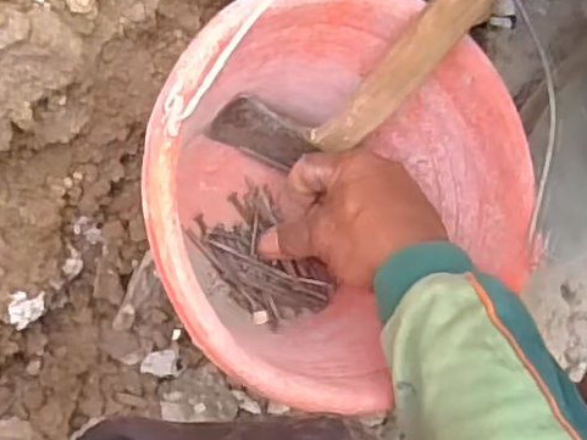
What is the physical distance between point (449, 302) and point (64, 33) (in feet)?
0.812

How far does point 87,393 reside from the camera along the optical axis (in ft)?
1.869

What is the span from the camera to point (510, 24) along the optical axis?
2.067 ft

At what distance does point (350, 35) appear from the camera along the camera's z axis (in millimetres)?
489

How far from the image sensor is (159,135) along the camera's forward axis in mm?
393

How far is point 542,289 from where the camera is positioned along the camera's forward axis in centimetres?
64.8

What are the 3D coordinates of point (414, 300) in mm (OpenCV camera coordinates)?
(62, 43, 404)

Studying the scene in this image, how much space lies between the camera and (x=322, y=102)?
0.550 meters

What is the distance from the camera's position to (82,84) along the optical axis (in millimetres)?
463

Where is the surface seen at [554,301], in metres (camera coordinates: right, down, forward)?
(0.215, 0.069, 0.648)

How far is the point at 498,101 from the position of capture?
1.590 ft

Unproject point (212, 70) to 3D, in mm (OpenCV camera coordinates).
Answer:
(-41, -75, 402)

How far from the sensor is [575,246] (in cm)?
60.1

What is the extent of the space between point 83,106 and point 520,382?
296 mm
